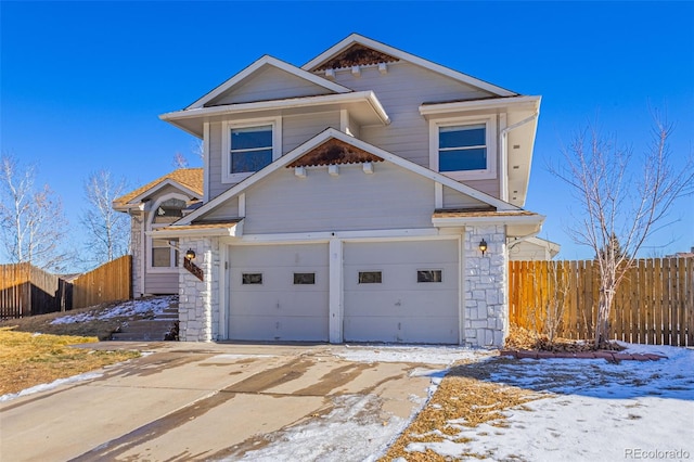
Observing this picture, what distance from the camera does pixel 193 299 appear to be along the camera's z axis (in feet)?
35.9

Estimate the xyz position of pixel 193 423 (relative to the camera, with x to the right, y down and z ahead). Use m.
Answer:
(-1.63, 2.05, 5.40)

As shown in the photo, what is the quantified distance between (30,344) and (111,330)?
1743 millimetres

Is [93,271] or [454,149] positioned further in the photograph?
[93,271]

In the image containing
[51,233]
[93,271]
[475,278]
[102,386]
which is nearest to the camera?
[102,386]

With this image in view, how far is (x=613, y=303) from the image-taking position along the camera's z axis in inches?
401

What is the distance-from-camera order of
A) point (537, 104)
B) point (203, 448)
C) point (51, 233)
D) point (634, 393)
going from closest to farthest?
point (203, 448)
point (634, 393)
point (537, 104)
point (51, 233)

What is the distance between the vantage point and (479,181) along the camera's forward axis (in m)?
11.7

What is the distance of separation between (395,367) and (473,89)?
24.8ft

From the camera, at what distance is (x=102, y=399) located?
254 inches

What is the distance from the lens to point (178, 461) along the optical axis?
4391 mm

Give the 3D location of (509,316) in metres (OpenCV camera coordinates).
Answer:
(3.53, 1.85, 11.02)

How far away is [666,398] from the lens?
18.6 ft

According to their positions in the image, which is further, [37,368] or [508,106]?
[508,106]

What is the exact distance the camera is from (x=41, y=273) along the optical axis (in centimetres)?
1834

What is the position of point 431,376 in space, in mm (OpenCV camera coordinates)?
(1184, 2054, 7137)

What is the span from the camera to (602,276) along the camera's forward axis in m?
9.79

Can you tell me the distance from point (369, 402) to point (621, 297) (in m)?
6.78

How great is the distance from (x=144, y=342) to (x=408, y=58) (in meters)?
9.17

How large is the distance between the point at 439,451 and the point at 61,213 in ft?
102

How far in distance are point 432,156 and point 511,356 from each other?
17.9 ft

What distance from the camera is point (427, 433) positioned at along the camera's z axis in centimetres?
475

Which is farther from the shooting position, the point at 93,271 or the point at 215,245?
the point at 93,271
